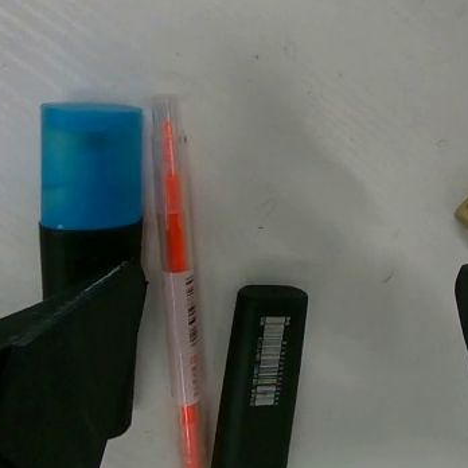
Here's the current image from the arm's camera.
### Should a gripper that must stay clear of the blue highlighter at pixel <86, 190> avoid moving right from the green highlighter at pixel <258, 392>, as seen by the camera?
no

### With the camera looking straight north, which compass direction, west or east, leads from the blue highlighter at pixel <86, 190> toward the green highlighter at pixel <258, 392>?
east

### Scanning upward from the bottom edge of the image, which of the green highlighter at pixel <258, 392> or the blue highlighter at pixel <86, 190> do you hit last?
the blue highlighter

